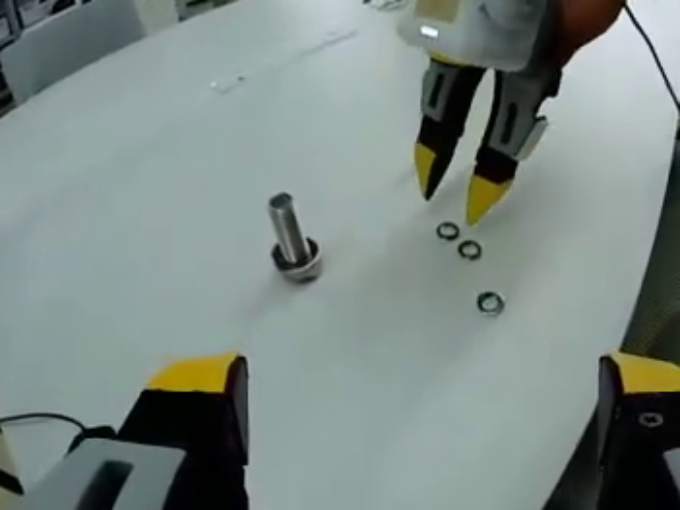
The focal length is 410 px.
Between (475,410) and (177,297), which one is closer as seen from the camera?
(475,410)

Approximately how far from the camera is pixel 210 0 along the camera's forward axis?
8.669 ft

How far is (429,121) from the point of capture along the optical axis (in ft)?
0.916

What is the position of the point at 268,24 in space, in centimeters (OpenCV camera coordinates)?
(-17.7, -49.6, 79.5)

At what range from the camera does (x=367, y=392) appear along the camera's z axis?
242 mm

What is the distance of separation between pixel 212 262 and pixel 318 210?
0.341ft

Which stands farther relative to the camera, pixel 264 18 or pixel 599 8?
pixel 264 18

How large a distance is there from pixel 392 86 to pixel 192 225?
321mm

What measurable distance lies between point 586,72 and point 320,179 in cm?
45.8

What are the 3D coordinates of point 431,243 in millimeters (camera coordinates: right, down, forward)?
(71, -9, 316)

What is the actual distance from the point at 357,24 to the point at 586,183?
0.591 meters

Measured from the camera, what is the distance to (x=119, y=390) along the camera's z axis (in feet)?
0.842

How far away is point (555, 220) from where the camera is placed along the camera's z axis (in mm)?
313

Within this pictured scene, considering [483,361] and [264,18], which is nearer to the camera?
[483,361]

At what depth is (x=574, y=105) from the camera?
0.436 m

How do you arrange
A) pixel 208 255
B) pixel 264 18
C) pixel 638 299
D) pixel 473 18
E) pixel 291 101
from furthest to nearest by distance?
pixel 264 18, pixel 291 101, pixel 208 255, pixel 638 299, pixel 473 18

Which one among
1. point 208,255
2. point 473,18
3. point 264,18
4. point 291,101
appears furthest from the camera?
point 264,18

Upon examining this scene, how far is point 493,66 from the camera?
0.599ft

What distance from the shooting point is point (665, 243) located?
28.7 centimetres

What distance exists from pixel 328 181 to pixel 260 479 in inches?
10.59

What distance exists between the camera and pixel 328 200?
0.367 metres

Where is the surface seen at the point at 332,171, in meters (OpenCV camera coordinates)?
(-0.008, -0.081, 0.396)

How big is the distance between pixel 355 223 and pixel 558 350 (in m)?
0.189
